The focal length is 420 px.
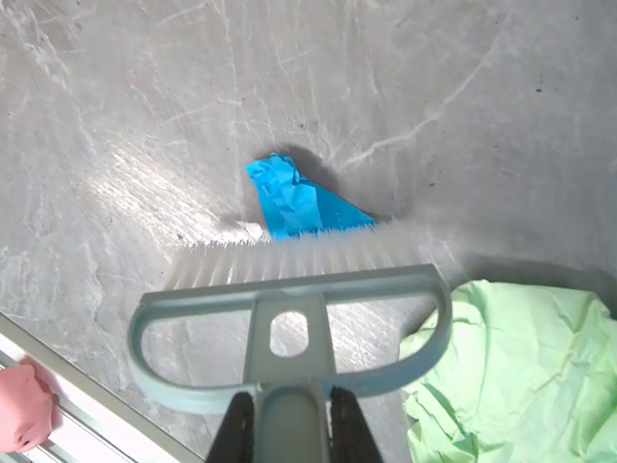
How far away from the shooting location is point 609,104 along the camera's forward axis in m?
0.17

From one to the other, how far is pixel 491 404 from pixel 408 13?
0.17 metres

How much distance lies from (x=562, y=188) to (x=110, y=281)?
0.23 metres

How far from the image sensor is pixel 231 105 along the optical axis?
0.20 meters

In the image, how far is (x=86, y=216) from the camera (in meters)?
0.22

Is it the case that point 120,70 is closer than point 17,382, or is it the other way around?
point 120,70

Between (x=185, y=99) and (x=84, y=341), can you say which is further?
(x=84, y=341)

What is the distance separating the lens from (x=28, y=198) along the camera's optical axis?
0.734 ft

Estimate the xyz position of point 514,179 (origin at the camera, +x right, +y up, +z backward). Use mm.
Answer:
(91, 22, -188)

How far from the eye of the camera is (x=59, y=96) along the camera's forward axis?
207 mm

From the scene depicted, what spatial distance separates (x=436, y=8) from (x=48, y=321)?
25.5 centimetres

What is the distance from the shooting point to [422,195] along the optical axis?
0.19 meters

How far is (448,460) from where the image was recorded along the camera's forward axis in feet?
0.70

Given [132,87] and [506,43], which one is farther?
[132,87]

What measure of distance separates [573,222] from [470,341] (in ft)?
0.22

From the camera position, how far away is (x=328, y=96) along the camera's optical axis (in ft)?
0.62

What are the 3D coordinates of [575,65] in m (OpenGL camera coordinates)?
(0.112, 0.066, -0.173)
